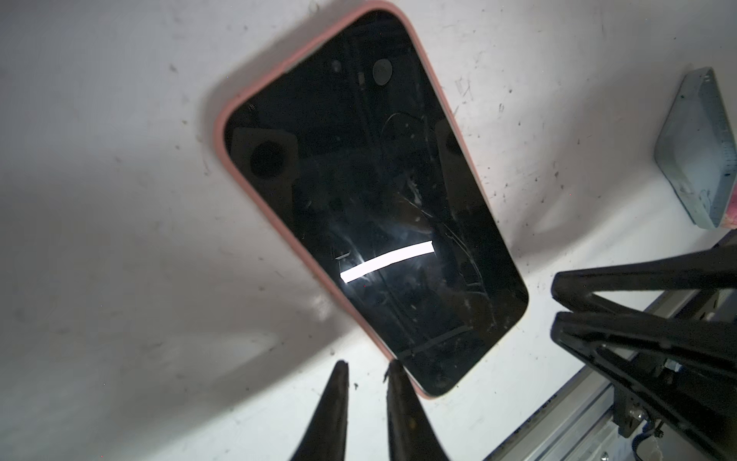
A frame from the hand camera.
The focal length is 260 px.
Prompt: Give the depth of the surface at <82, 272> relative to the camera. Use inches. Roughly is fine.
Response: 3

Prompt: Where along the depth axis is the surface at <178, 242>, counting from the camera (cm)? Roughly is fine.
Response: 8

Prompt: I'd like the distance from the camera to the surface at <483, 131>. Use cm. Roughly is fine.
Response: 12

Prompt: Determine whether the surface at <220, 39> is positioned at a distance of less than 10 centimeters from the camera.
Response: yes

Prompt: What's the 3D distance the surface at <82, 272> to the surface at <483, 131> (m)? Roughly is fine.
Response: 0.15

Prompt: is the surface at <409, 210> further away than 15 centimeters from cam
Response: no

